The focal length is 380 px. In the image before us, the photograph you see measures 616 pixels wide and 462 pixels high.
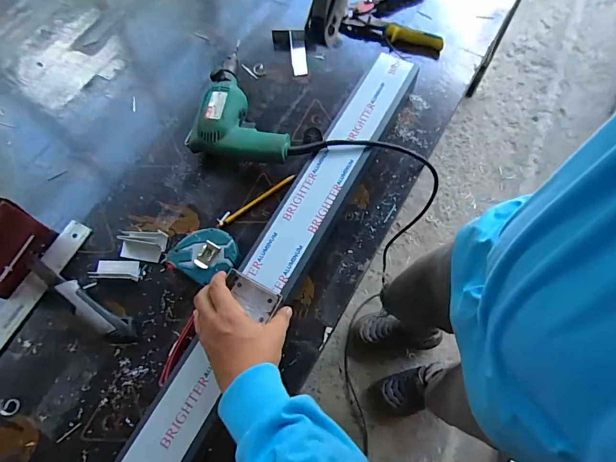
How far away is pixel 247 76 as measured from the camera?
2.237ft

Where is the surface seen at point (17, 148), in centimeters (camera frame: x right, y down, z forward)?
(-48.8, -13.9, 64.1)

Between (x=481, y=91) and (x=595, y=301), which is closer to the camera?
(x=595, y=301)

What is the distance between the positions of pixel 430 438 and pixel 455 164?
961 mm

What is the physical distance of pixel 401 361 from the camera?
121.0 centimetres

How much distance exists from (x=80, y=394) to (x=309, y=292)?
1.053 feet

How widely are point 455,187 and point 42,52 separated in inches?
50.78

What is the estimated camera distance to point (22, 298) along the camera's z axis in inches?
21.18

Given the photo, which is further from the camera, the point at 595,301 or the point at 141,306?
the point at 141,306

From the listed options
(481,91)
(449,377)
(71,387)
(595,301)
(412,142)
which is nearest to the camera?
(595,301)

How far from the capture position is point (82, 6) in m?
0.768

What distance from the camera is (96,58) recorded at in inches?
28.10

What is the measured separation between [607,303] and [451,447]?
1.083 m

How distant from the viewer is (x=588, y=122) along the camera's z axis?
1.502 m

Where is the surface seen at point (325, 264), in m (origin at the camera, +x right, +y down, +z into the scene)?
(0.026, 0.048, 0.547)

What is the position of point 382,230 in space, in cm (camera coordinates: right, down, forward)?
(11.0, 0.0, 56.6)

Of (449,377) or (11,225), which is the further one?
(449,377)

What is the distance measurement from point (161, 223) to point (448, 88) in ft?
1.716

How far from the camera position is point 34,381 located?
1.616ft

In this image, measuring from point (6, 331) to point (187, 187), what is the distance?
312 mm

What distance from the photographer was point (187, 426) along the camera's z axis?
43.0 cm

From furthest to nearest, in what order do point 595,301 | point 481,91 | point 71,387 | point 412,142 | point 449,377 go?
point 481,91 > point 449,377 > point 412,142 > point 71,387 > point 595,301

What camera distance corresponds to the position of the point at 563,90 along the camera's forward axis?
158.7 centimetres
